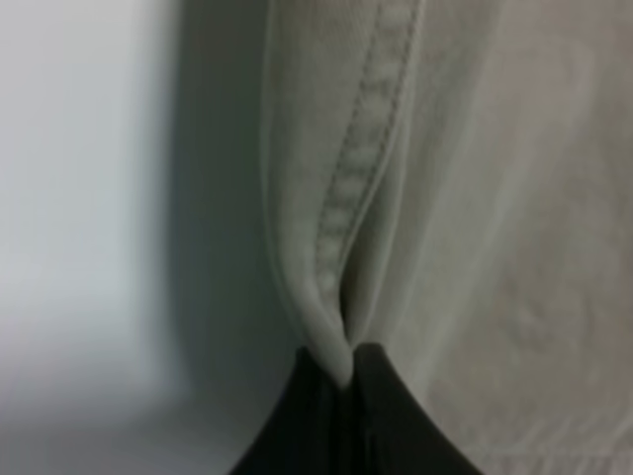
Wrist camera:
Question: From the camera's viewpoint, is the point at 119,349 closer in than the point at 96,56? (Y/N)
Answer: N

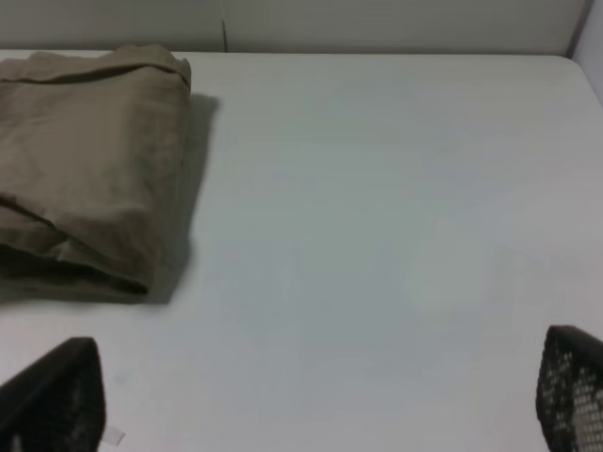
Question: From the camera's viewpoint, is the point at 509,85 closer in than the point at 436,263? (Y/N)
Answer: N

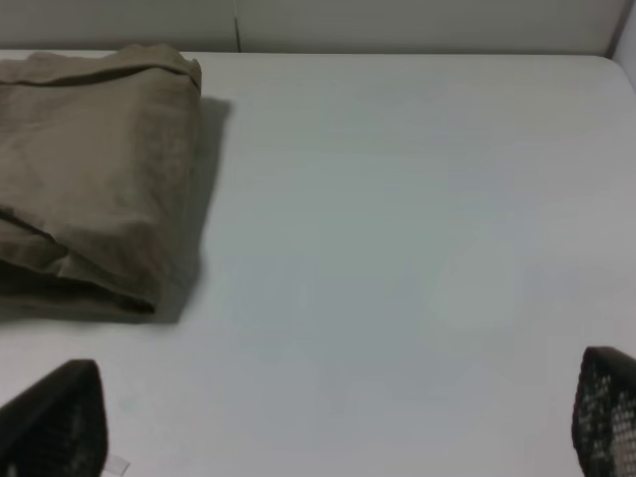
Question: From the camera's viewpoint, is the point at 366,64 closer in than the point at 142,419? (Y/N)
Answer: N

